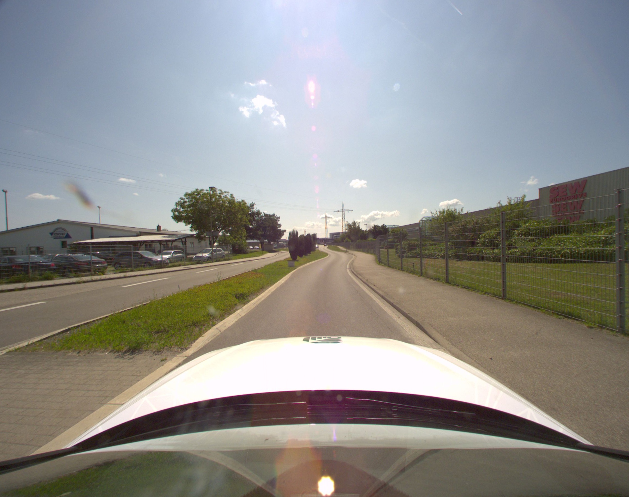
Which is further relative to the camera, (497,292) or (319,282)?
(319,282)

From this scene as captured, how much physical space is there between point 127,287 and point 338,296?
906cm

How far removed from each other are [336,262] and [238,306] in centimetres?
1605

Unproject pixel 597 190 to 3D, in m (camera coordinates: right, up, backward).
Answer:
(48.68, 9.76, -41.14)

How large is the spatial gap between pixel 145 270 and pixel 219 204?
2145cm

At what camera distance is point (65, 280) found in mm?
12486

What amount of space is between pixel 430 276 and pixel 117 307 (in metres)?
10.4

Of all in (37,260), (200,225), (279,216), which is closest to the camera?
(37,260)

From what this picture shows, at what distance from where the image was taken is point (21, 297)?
825 centimetres

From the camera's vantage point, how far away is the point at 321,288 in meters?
8.56

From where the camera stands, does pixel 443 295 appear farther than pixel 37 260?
No

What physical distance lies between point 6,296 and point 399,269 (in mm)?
16217

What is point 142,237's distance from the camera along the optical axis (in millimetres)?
31528

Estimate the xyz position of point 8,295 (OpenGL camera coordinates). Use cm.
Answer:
(-1180, -181, -895)

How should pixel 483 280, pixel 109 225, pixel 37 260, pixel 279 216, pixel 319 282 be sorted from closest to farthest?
pixel 483 280 < pixel 319 282 < pixel 37 260 < pixel 109 225 < pixel 279 216

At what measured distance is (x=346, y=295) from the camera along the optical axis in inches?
284

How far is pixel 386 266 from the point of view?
14556 mm

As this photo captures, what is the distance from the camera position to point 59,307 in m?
6.54

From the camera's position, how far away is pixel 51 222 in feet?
110

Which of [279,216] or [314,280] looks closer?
[314,280]

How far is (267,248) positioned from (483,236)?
2289 inches

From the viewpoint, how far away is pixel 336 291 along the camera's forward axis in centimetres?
795

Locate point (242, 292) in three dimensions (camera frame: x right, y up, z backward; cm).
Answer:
(-243, -141, -748)
